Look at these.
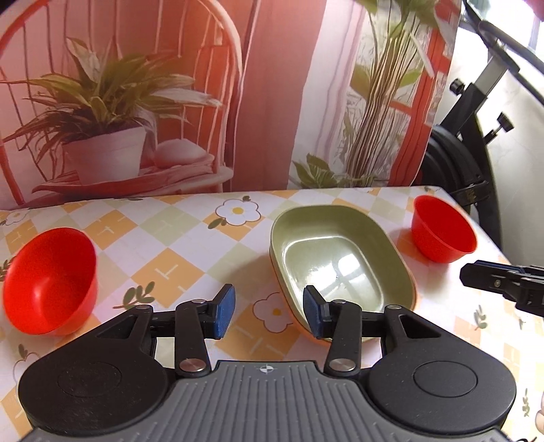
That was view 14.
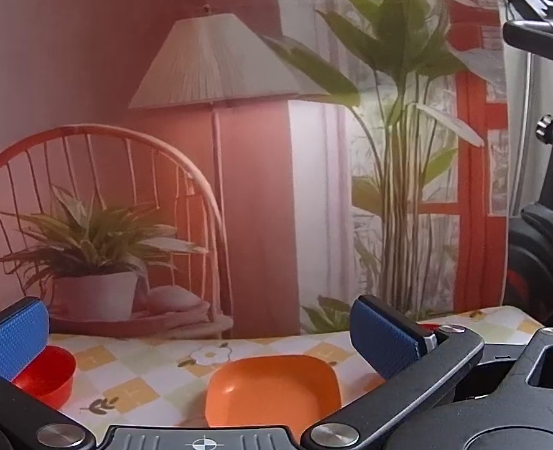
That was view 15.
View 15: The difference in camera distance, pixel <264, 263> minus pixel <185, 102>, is 124 millimeters.
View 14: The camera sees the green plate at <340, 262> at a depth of 261 millimeters.
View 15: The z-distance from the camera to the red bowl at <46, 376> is 544 millimeters.
